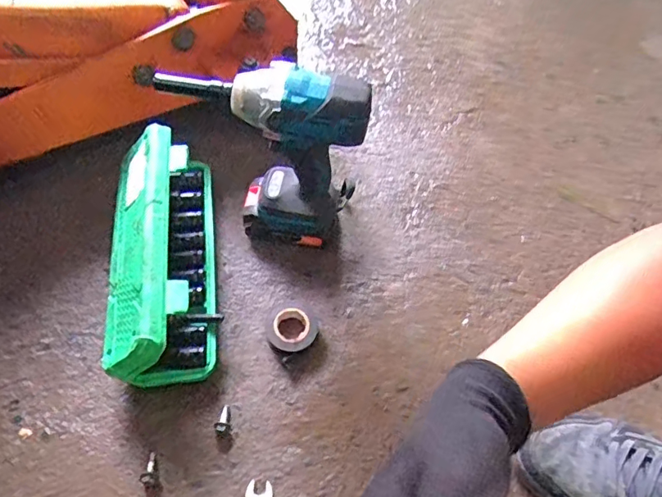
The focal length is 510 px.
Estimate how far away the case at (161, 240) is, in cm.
57.3
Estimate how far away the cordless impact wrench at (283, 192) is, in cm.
56.7
